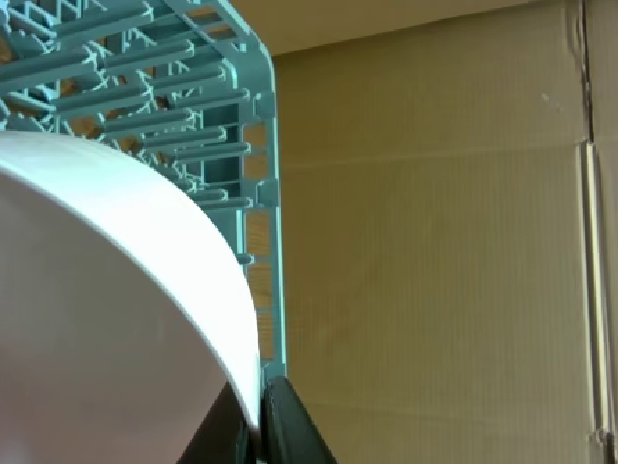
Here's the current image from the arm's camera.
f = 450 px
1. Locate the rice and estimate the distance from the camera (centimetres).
I don't see the rice anywhere in the frame.
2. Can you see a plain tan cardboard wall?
Yes
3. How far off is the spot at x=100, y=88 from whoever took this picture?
The depth is 30.9 centimeters.
